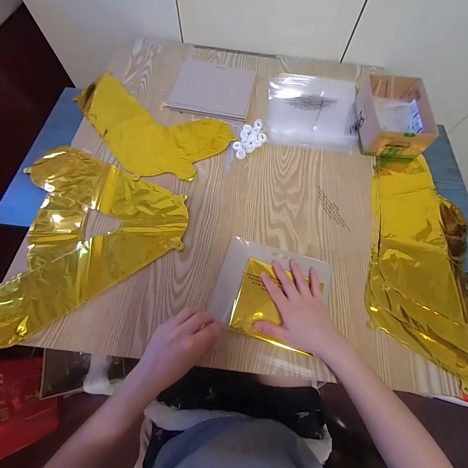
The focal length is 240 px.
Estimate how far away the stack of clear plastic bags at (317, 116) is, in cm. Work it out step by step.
Edges: (267, 112), (354, 112)
Physical size ~ 21.5 cm
Size in the image = 354 - 267 = 87 px
Depth = focal length * physical size / size in the image = 240 * 21.5 / 87 = 59.3 cm
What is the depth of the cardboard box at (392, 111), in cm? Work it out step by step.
Edges: (396, 75), (396, 157)
Physical size ~ 18.6 cm
Size in the image = 157 - 75 = 82 px
Depth = focal length * physical size / size in the image = 240 * 18.6 / 82 = 54.4 cm
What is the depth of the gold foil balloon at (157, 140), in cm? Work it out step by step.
Edges: (77, 96), (215, 155)
Physical size ~ 35.1 cm
Size in the image = sqrt((215 - 77)**2 + (155 - 96)**2) = 150 px
Depth = focal length * physical size / size in the image = 240 * 35.1 / 150 = 56.2 cm
